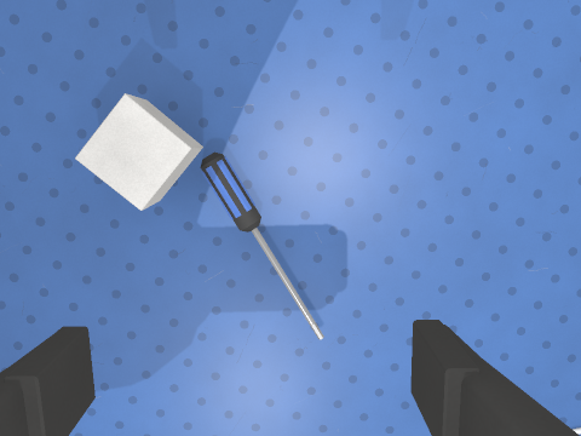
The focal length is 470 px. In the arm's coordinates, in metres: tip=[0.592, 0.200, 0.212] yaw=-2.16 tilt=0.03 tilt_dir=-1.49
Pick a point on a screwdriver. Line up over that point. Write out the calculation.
Screwdriver: pixel (246, 216)
Spot straight below the gripper: (262, 247)
Gap right in the picture ≈ -0.008 m
Gap up in the picture ≈ 0.017 m
Picture right, in the arm's axes = (cos(yaw), sin(yaw)) = (cos(-2.16), sin(-2.16)) = (-0.556, -0.831)
Picture up, in the arm's axes = (-sin(yaw), cos(yaw)) = (0.831, -0.556)
Move = gap right · picture right + gap up · picture up = -0.008 · (-0.556, -0.831) + 0.017 · (0.831, -0.556) = (0.019, -0.003) m
New position = tip + move = (0.592, 0.200) + (0.019, -0.003) = (0.611, 0.197) m
Length of the move = √(0.019² + (-0.003)²) = 0.019 m
Lined up before the move (within 0.02 m)? 0.019 < 0.02, so yes
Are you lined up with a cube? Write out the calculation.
Cube: pixel (138, 151)
Spot straight below the gripper: (262, 247)
Gap right in the picture ≈ -0.053 m
Gap up in the picture ≈ 0.051 m
Picture right, in the arm's axes = (cos(yaw), sin(yaw)) = (cos(-2.16), sin(-2.16)) = (-0.556, -0.831)
Picture up, in the arm's axes = (-sin(yaw), cos(yaw)) = (0.831, -0.556)
Move = gap right · picture right + gap up · picture up = -0.053 · (-0.556, -0.831) + 0.051 · (0.831, -0.556) = (0.072, 0.016) m
New position = tip + move = (0.592, 0.200) + (0.072, 0.016) = (0.664, 0.216) m
Length of the move = √(0.072² + 0.016²) = 0.074 m
Lined up (within 0.02 m)? 0.074 ≥ 0.02, so no
